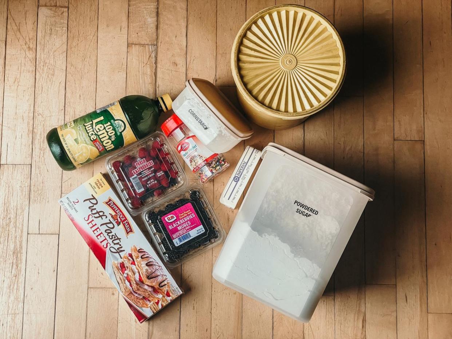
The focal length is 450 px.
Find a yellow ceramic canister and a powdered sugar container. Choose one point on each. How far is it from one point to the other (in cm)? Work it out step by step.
Yellow ceramic canister: at (287, 65), depth ≈ 70.7 cm
Powdered sugar container: at (290, 232), depth ≈ 69.4 cm
Gap in the image plane ≈ 26.3 cm
Depth gap = 70.7 - 69.4 = 1.3 cm
Distance = √(gap in the image plane² + depth gap²) = √(26.3² + 1.3²) = 26.3 cm
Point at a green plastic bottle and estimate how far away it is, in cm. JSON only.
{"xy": [105, 130], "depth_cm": 79.1}
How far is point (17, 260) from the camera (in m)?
0.850
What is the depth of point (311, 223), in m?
0.691
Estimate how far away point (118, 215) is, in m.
0.829
